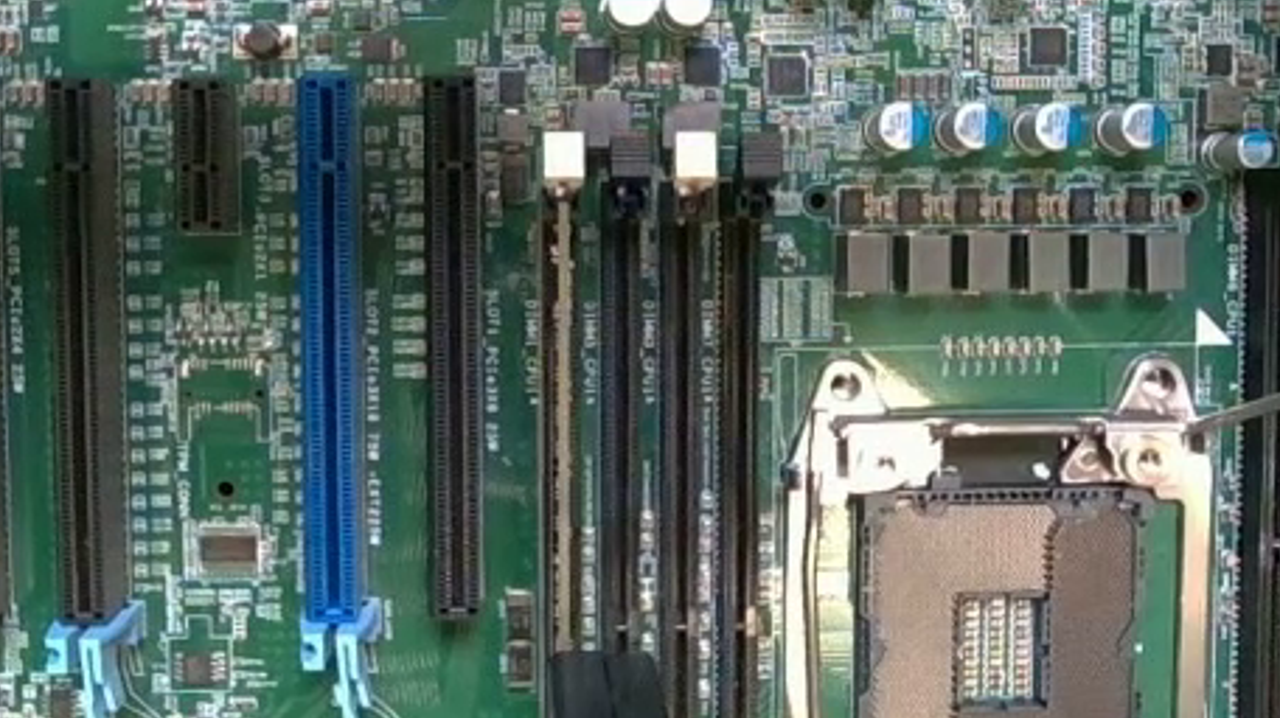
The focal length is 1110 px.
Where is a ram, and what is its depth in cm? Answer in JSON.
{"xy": [565, 427], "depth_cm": 19.3}
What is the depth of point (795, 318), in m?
0.194
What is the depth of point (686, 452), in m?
0.193
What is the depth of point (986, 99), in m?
0.194
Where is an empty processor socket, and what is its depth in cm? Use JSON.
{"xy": [1003, 635], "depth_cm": 19.6}
